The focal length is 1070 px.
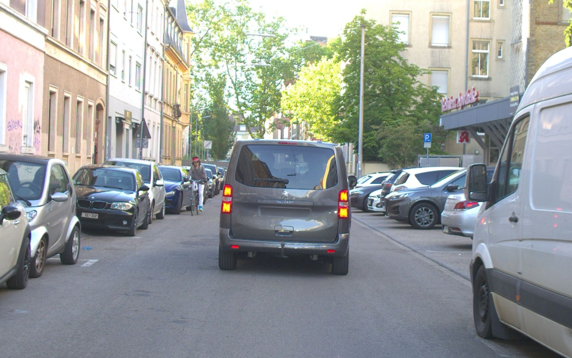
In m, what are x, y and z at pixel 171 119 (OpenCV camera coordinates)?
(-6.88, -3.54, 64.59)

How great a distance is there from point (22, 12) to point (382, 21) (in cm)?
3737

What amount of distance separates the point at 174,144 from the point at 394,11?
16124 mm

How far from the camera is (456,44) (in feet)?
221

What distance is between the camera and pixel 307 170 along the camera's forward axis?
14455 millimetres

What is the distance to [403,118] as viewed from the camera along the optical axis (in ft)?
198

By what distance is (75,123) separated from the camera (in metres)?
34.5

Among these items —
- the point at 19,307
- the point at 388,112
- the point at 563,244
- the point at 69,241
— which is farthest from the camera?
the point at 388,112

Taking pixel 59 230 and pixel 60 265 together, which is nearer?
pixel 59 230

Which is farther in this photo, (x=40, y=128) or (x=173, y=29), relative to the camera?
(x=173, y=29)

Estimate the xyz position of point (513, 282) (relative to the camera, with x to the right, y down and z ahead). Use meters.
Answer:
(1.92, 0.87, 9.06)

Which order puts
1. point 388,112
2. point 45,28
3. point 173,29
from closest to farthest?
point 45,28 < point 388,112 < point 173,29

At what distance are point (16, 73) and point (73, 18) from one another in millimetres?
7397

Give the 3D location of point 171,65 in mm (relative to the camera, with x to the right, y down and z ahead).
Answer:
(-6825, -6759, 64093)

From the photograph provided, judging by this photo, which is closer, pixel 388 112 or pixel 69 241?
pixel 69 241

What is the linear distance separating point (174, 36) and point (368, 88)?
12.6 metres

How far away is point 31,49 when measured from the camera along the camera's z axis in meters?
27.4

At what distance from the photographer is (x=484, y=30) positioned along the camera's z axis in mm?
67366

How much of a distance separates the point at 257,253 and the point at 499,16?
184 feet

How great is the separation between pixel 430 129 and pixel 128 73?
21989 mm

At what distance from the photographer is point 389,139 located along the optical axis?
194 feet

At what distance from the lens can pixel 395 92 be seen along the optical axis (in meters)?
59.9

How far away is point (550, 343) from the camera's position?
806 cm
